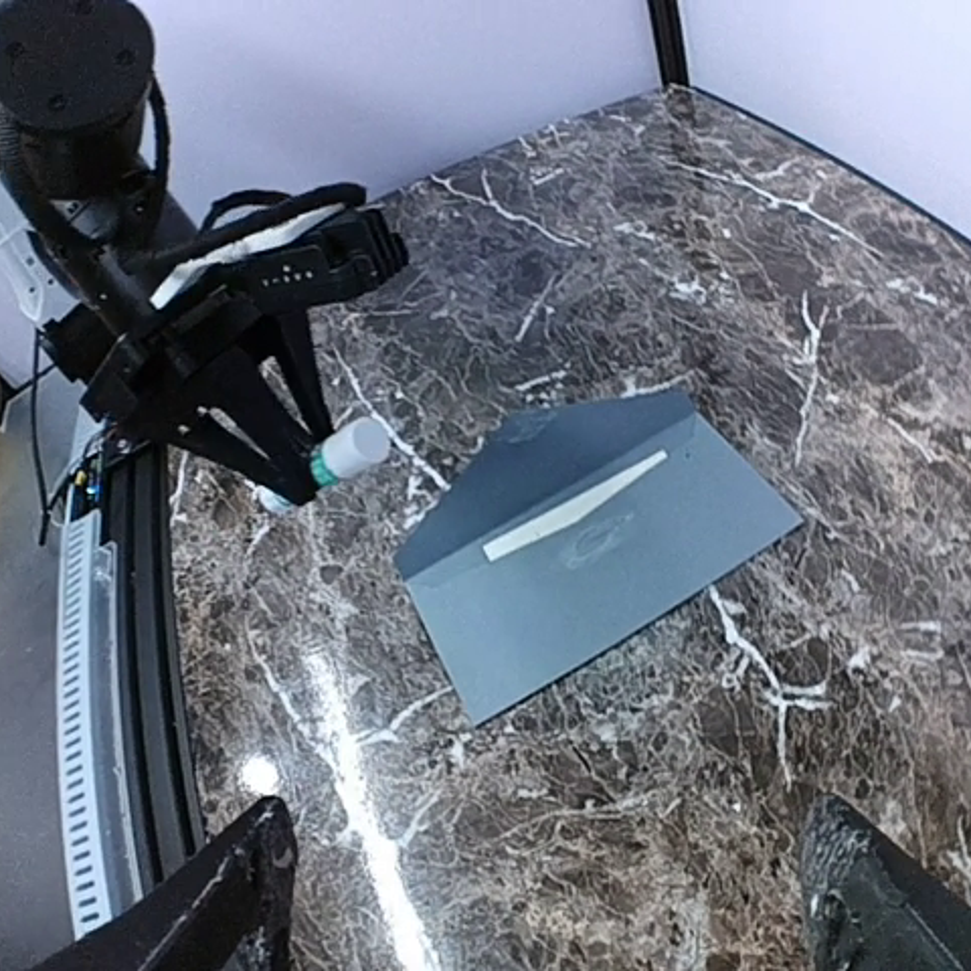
With respect to the gripper's fingertips, which is farther: the grey-blue envelope at pixel <603, 543> or the glue stick at pixel <336, 452>?
=> grey-blue envelope
Does the gripper have to shift right to be in line with the narrow cream strip at pixel <575, 506>, which stays put? Reply YES or NO.
=> YES
Is the narrow cream strip at pixel <575, 506> supposed to come closer to the camera or go farther from the camera to get to the glue stick at pixel <336, 452>?
=> closer
